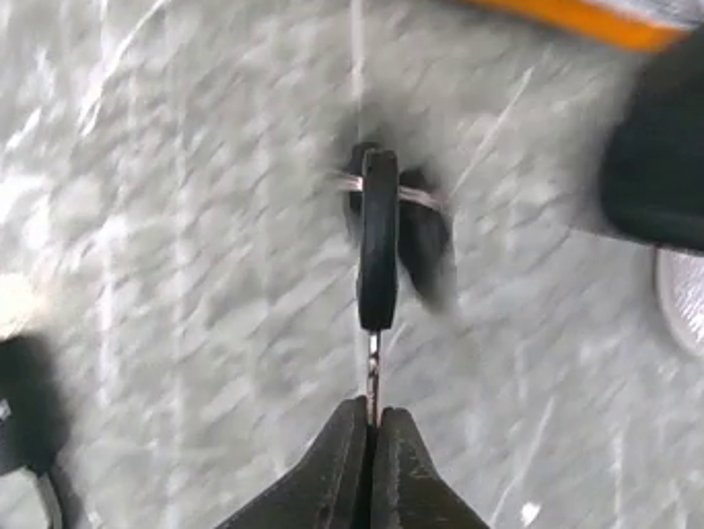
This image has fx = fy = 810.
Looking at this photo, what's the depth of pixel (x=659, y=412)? 38 centimeters
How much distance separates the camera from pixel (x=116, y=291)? 34 centimeters
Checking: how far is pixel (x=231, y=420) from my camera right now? 34 centimeters
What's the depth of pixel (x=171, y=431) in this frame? 33 centimeters
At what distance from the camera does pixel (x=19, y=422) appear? 30 centimeters
